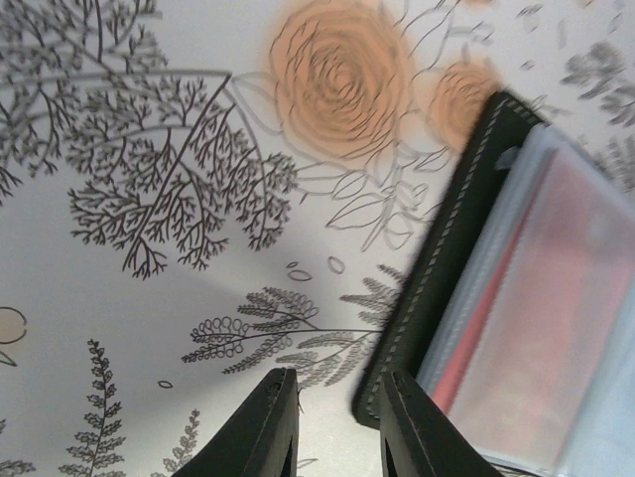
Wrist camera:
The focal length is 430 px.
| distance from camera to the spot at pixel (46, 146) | 8 centimetres |
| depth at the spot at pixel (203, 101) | 9 centimetres |
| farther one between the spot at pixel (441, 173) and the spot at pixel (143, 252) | the spot at pixel (441, 173) |
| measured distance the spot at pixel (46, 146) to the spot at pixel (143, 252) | 3 centimetres |
